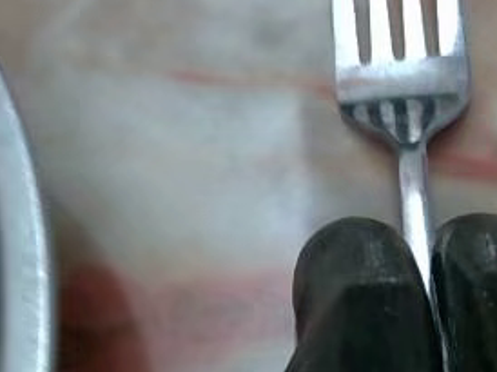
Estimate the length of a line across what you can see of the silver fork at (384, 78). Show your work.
Actual span: about 2.1 cm
Opposite edges: (335, 81), (467, 74)
Span in pixels = sqrt((467 - 335)^2 + (81 - 74)^2) = 132 px
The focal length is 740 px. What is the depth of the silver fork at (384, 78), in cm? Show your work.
Depth = focal length * actual span / span in pixels = 740 * 2.1 / 132 = 11.8 cm
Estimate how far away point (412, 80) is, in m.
0.115
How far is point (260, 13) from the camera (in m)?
0.134
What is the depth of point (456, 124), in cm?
12.1
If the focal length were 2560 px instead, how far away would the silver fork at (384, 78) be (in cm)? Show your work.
Depth = focal length * actual span / span in pixels = 2560 * 2.1 / 132 = 40.7 cm
